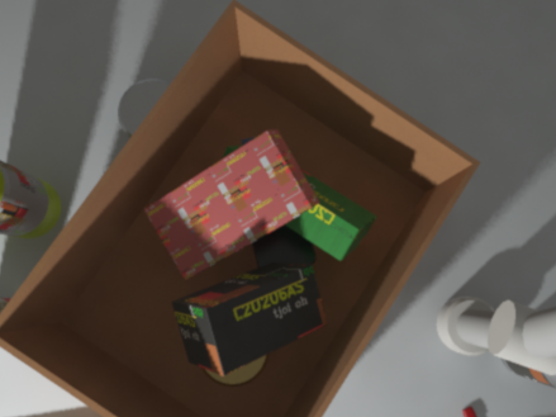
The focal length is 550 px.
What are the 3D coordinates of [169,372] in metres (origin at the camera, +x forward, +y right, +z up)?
(0.679, -0.132, -0.198)

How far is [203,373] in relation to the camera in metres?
0.679

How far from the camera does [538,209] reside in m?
0.717

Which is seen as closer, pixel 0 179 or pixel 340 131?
pixel 0 179

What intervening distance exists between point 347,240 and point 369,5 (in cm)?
36.0

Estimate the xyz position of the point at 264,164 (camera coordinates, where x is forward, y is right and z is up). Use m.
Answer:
(0.560, -0.014, 0.045)

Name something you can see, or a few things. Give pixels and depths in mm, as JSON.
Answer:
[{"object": "box", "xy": [248, 316], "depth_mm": 553}]

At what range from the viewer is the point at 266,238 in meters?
0.691

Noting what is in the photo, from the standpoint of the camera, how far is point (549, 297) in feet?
2.300

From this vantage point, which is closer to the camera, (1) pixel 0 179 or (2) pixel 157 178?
(1) pixel 0 179

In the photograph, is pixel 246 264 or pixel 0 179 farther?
pixel 246 264

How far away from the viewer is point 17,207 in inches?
23.33

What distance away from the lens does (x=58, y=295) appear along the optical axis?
618 mm

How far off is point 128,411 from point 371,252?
1.111 ft

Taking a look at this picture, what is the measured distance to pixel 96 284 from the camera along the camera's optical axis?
69.2 cm

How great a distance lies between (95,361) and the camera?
62.3cm

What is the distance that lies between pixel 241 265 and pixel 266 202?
15.8cm

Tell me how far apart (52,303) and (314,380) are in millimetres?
300
